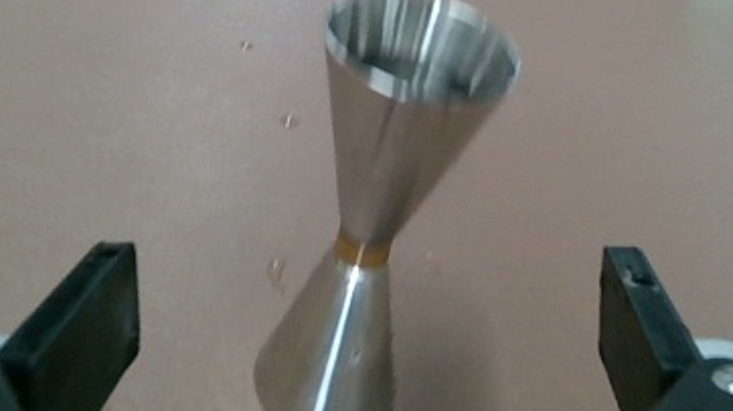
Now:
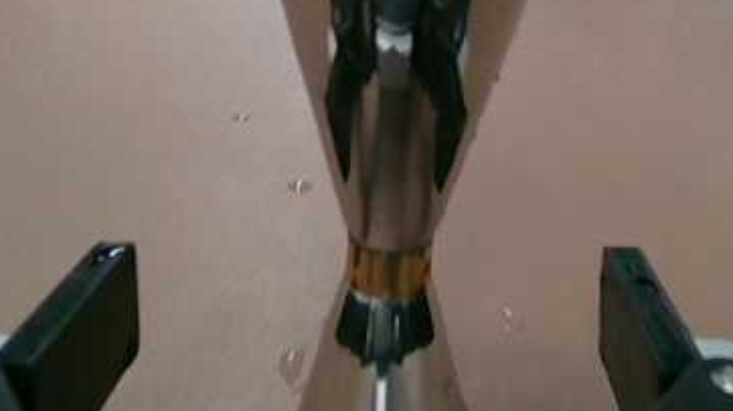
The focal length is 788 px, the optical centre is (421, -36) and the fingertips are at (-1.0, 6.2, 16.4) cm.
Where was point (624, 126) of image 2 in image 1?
[552, 105]
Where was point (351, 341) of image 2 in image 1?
[326, 290]
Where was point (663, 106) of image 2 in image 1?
[588, 91]
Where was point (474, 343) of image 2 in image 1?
[404, 276]
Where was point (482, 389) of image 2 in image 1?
[406, 322]
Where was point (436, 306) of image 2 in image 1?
[389, 279]
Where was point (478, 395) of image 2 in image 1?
[402, 327]
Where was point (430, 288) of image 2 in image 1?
[387, 267]
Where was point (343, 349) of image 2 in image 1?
[319, 294]
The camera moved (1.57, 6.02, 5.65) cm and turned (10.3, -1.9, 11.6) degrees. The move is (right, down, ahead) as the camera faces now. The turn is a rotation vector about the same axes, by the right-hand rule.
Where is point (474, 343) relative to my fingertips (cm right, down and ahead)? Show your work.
Match in image 1: (404, 276)
Lens distortion: small
With the camera's turn undone = (404, 276) rotated by (-10.3, 1.9, -11.6) degrees = (514, 448)
Disparity in y = 448 − 343 = 105 px
Pixels from centre = 448 − (-36) = 484 px
Depth = (focal length × move down − pixels from centre × move ahead) / disparity = (788 × 6.02 − 484 × 5.65) / 105 = (4743.76 − 2734.6) / 105 = 2009.16 / 105 = 19.1 cm
Right of the camera = (x − centre x) × depth / focal length = (474 − 421) × 19.1 / 788 = 1.3 cm
Down from the camera = (y − centre y) × depth / focal length = (343 − (-36)) × 19.1 / 788 = 9.2 cm
Offset = (right, down, depth) − fingertips = (1.3, 9.2, 19.1) − (-1.0, 6.2, 16.4) = (2.3, 3.0, 2.7) cm
Between the fingers? no
